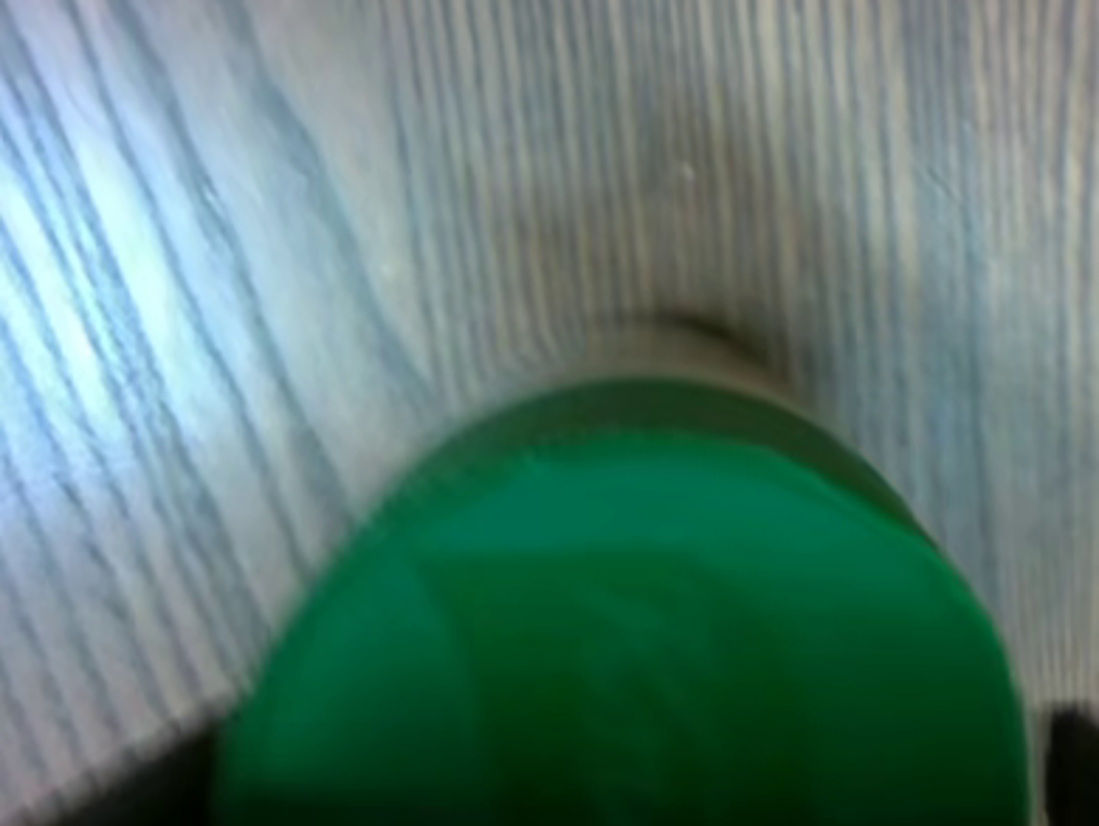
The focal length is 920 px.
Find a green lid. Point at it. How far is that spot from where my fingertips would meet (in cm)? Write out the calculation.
Where the fingertips would meet: at (666, 743), depth ≈ 9.5 cm
Green lid: at (635, 692), depth ≈ 6.9 cm
Forward = object depth − fingertip depth = 6.9 − 9.5 = -2.6 cm
Right of the fingertips ≈ -0.2 cm
Down from the fingertips ≈ -1.3 cm
Total distance = √(forward² + right² + down²) = √((-2.6)² + (-0.2)² + (-1.3)²) = 2.9 cm
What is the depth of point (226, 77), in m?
0.143
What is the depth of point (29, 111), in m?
0.144
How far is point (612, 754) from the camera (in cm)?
7.0
